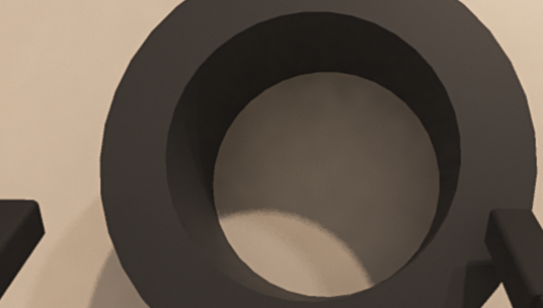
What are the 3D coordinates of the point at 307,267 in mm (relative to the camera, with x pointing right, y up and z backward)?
(12, -37, -190)

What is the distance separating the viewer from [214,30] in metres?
0.160

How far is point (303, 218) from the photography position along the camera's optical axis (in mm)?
193

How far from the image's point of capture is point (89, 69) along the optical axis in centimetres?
21.8

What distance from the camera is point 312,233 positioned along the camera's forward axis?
0.192 metres

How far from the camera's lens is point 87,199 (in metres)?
0.207

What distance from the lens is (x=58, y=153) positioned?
21.3cm

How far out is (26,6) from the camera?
0.229 metres

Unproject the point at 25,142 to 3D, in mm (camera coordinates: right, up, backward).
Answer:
(-89, 4, -216)

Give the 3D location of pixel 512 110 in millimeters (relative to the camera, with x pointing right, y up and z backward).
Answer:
(60, 11, -142)

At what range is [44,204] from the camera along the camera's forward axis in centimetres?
21.0

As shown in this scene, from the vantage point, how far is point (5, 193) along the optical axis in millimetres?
213

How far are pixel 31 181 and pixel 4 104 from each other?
32 millimetres
